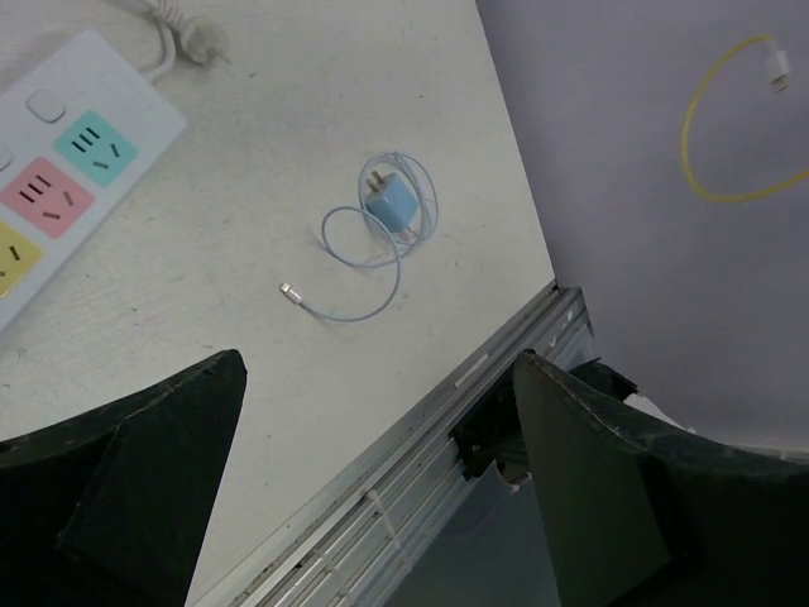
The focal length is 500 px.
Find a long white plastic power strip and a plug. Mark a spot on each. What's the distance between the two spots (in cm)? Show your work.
Long white plastic power strip: at (85, 125), depth ≈ 28.9 cm
Plug: at (392, 202), depth ≈ 48.0 cm
Gap in the image plane ≈ 18.0 cm
Depth gap = 48.0 - 28.9 = 19.1 cm
Straight-line distance = √(gap in the image plane² + depth gap²) = √(18.0² + 19.1²) = 26.2 cm
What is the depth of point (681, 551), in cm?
6.3
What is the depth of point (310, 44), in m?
0.46
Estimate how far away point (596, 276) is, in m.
0.79
